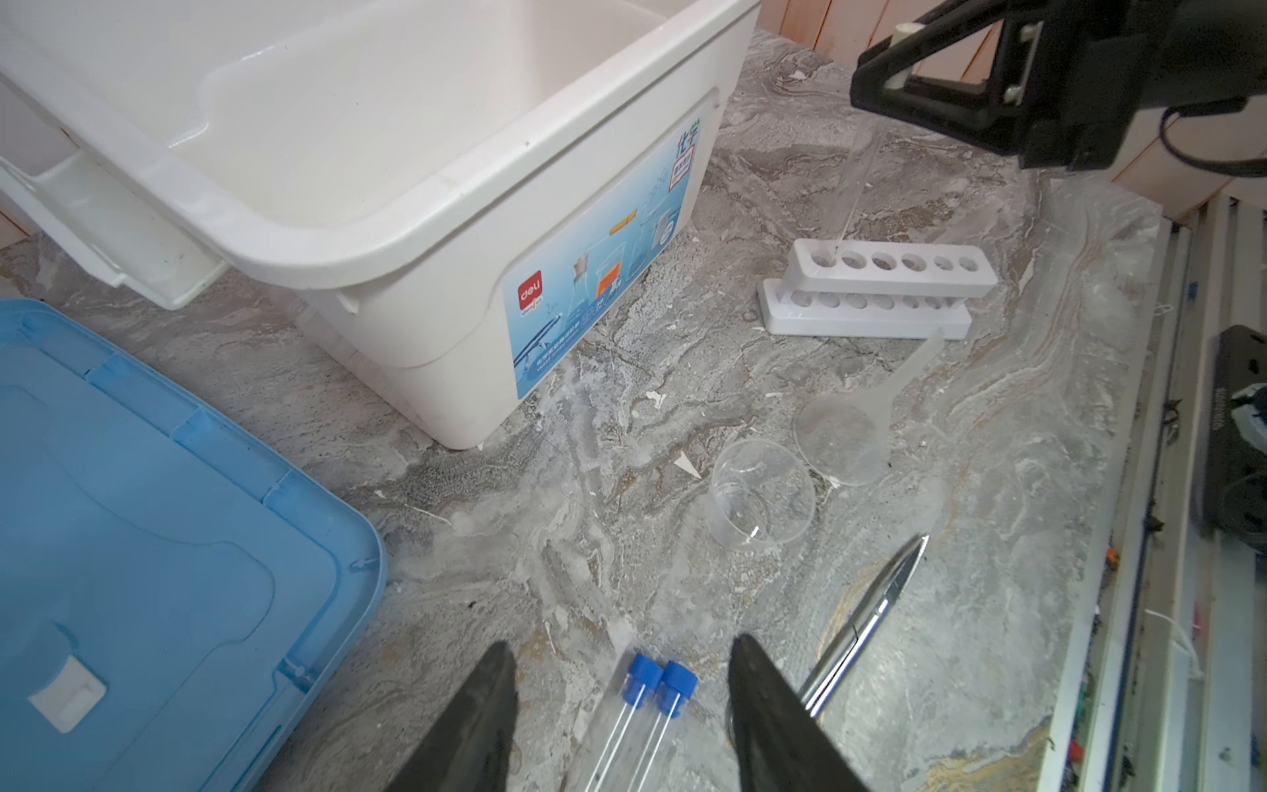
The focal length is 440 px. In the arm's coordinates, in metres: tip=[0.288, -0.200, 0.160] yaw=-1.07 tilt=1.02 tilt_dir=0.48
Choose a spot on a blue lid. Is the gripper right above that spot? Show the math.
Blue lid: pixel (680, 683)
Spot straight below the gripper: (606, 688)
Offset right in the image ~ 0.035 m
Offset up in the image ~ 0.001 m
Image right, in the arm's axes = (cos(yaw), sin(yaw)) = (cos(-1.07), sin(-1.07)) = (0.480, -0.877)
Image up, in the arm's axes = (-sin(yaw), cos(yaw)) = (0.877, 0.480)
Move = offset right * image right + offset up * image up = 0.035 * (0.480, -0.877) + 0.001 * (0.877, 0.480) = (0.018, -0.030) m
Goal = tip + move = (0.288, -0.200) + (0.018, -0.030) = (0.306, -0.230) m
Distance to move = sqrt(0.018**2 + (-0.030)**2) = 0.035 m
Lined up (within 0.02 m)? 0.035 >= 0.02, so no
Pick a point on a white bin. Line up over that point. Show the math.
White bin: pixel (472, 245)
Spot straight below the gripper: (606, 688)
Offset right in the image ~ -0.050 m
Offset up in the image ~ 0.122 m
Image right, in the arm's axes = (cos(yaw), sin(yaw)) = (cos(-1.07), sin(-1.07)) = (0.480, -0.877)
Image up, in the arm's axes = (-sin(yaw), cos(yaw)) = (0.877, 0.480)
Move = offset right * image right + offset up * image up = -0.050 * (0.480, -0.877) + 0.122 * (0.877, 0.480) = (0.083, 0.102) m
Goal = tip + move = (0.288, -0.200) + (0.083, 0.102) = (0.371, -0.098) m
Distance to move = sqrt(0.083**2 + 0.102**2) = 0.132 m
Lined up before the move (within 0.02 m)? 0.132 >= 0.02, so no
